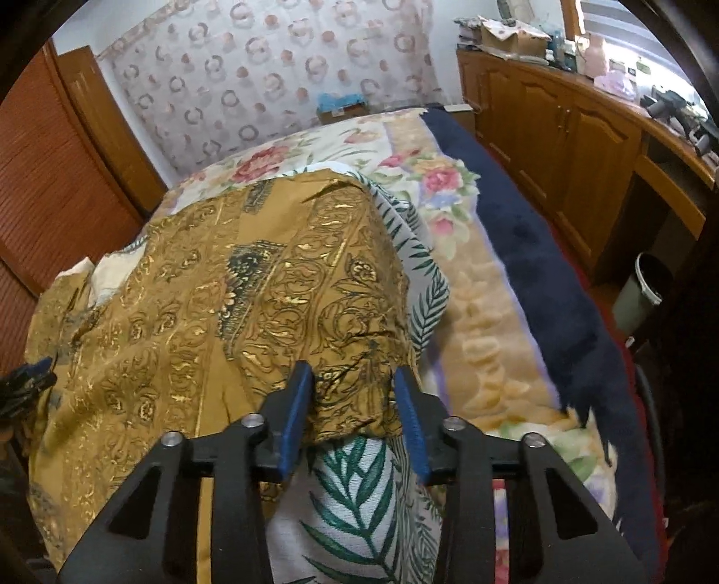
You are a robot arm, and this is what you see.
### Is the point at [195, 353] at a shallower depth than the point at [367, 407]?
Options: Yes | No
No

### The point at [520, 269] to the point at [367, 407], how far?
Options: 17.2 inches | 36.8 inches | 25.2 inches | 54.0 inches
17.2 inches

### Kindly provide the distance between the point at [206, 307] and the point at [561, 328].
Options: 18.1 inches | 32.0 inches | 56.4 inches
18.1 inches

